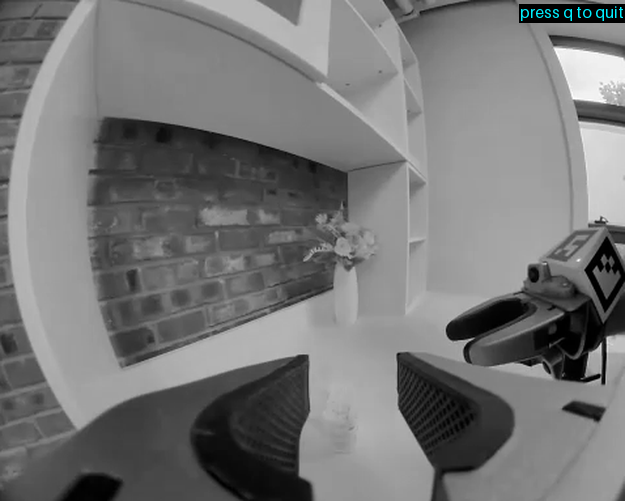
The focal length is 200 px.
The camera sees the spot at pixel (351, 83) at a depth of 0.60 m.
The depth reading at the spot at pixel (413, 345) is 0.42 m.
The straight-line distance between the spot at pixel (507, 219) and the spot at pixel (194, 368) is 1.14 m.
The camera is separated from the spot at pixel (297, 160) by 0.64 m.
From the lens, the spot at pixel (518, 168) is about 0.51 m away.
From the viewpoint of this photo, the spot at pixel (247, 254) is 0.54 m away.
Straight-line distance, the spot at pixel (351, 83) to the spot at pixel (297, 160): 0.36 m.
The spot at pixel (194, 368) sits 0.36 m from the camera.
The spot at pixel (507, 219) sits 0.57 m from the camera.
